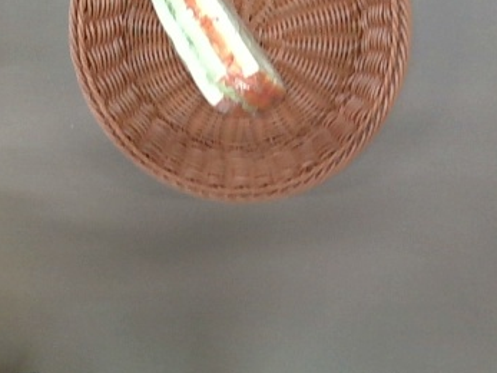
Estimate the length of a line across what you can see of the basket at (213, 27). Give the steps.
Physical size ≈ 29.0 cm
Opposite edges: (70, 27), (410, 27)
Apparent size = 410 - 70 = 340 px
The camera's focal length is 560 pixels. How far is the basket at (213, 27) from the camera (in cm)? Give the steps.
Distance from the camera = focal length × physical size / apparent size = 560 × 29.0 / 340 = 47.8 cm
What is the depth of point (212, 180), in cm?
53.4
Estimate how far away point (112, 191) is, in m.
0.592
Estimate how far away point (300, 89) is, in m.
0.532
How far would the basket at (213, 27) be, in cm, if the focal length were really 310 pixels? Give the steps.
Distance from the camera = focal length × physical size / apparent size = 310 × 29.0 / 340 = 26.4 cm
